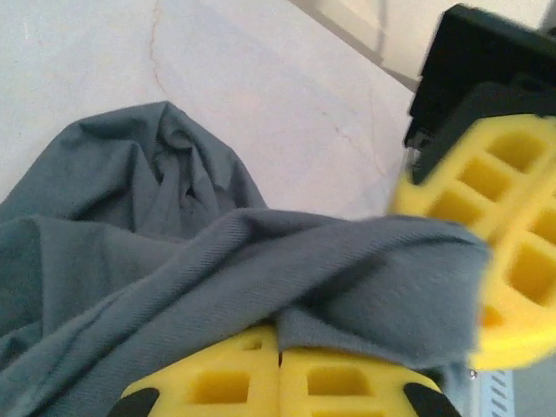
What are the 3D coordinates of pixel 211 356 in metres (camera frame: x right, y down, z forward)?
(-0.013, 0.028, 0.075)

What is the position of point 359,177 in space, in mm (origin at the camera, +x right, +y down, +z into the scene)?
(87, -33, 422)

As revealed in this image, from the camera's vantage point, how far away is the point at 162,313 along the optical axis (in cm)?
8.5

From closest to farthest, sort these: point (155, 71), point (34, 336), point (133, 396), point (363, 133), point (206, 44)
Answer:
point (133, 396), point (34, 336), point (155, 71), point (206, 44), point (363, 133)

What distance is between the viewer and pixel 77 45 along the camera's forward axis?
33.6 cm

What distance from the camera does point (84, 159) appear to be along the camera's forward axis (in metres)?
0.253

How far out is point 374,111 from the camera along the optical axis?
1.658 ft

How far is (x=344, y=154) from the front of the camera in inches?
16.91

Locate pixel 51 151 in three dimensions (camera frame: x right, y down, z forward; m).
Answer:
(-0.140, -0.035, 0.239)

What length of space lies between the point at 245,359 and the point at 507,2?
0.626m

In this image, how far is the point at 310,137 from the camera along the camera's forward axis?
1.372 feet

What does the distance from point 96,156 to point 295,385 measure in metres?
0.239

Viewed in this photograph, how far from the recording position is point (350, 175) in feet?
1.364

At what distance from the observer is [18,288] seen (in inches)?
7.78

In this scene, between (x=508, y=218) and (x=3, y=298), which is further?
(x=3, y=298)

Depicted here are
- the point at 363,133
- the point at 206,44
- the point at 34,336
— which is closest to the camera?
the point at 34,336

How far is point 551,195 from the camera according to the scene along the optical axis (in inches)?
3.46

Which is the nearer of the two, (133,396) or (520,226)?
(133,396)

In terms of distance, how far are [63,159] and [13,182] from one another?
42 mm

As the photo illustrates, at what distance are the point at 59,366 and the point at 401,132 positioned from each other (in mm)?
490

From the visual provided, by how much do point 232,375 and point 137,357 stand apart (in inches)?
0.86

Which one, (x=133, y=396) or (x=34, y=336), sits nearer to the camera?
(x=133, y=396)

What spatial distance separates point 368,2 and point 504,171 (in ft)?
1.891
